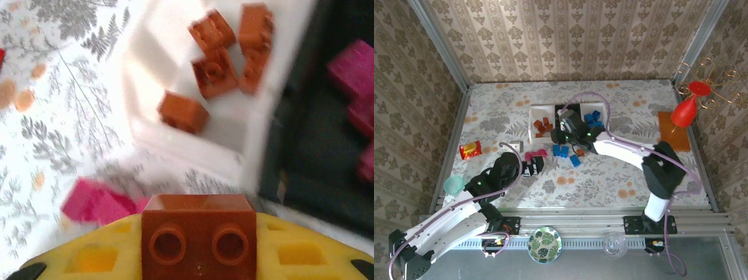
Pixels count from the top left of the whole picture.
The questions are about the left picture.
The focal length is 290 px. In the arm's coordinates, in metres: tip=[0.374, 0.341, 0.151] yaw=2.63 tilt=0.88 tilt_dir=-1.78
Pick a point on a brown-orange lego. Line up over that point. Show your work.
Brown-orange lego: pixel (199, 242)
Where the gripper would land: (197, 229)
Error right in the image: about 0.007 m
Error up in the image: about -0.004 m
Image right, in the arm's axes = (cos(yaw), sin(yaw)) = (cos(2.63), sin(2.63)) = (-0.872, 0.490)
Image up, in the arm's axes = (-sin(yaw), cos(yaw)) = (-0.490, -0.872)
Move = error right * image right + error up * image up = 0.007 * (-0.872, 0.490) + (-0.004) * (-0.490, -0.872) = (-0.004, 0.007) m
Goal = tip + move = (0.374, 0.341) + (-0.004, 0.007) = (0.370, 0.348) m
Distance to move = sqrt((-0.004)^2 + 0.007^2) = 0.008 m
Lined up already (within 0.02 m)? 0.008 < 0.02, so yes
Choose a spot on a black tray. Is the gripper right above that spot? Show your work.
Black tray: pixel (324, 136)
Where the gripper would land: (197, 229)
Error right in the image: about 0.056 m
Error up in the image: about 0.065 m
Image right, in the arm's axes = (cos(yaw), sin(yaw)) = (cos(2.63), sin(2.63)) = (-0.872, 0.490)
Image up, in the arm's axes = (-sin(yaw), cos(yaw)) = (-0.490, -0.872)
Move = error right * image right + error up * image up = 0.056 * (-0.872, 0.490) + 0.065 * (-0.490, -0.872) = (-0.081, -0.029) m
Goal = tip + move = (0.374, 0.341) + (-0.081, -0.029) = (0.293, 0.312) m
Distance to move = sqrt((-0.081)^2 + (-0.029)^2) = 0.086 m
Lined up (within 0.02 m)? 0.086 >= 0.02, so no
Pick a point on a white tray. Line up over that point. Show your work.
White tray: pixel (177, 25)
Where the gripper would land: (197, 229)
Error right in the image: about -0.048 m
Error up in the image: about 0.171 m
Image right, in the arm's axes = (cos(yaw), sin(yaw)) = (cos(2.63), sin(2.63)) = (-0.872, 0.490)
Image up, in the arm's axes = (-sin(yaw), cos(yaw)) = (-0.490, -0.872)
Move = error right * image right + error up * image up = -0.048 * (-0.872, 0.490) + 0.171 * (-0.490, -0.872) = (-0.042, -0.173) m
Goal = tip + move = (0.374, 0.341) + (-0.042, -0.173) = (0.332, 0.168) m
Distance to move = sqrt((-0.042)^2 + (-0.173)^2) = 0.178 m
Lined up already (within 0.02 m)? 0.178 >= 0.02, so no
